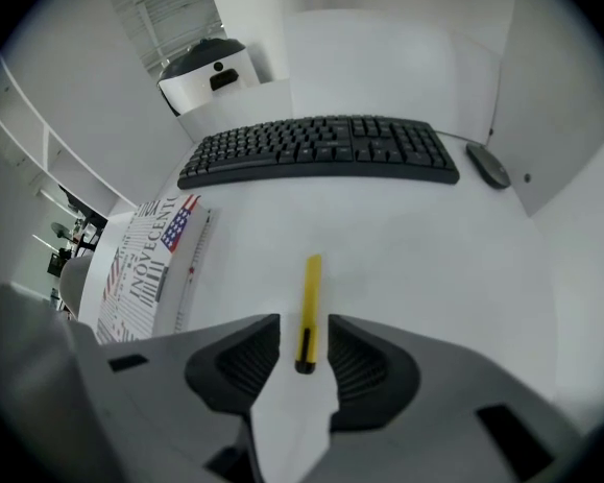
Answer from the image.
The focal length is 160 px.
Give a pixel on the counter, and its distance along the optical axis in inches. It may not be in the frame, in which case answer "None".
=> <430, 270>, 5 inches
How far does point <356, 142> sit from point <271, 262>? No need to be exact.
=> ~7 inches
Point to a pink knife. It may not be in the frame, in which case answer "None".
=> None
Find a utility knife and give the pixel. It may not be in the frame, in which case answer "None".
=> <310, 291>
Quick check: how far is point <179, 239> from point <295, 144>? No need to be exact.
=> approx 7 inches
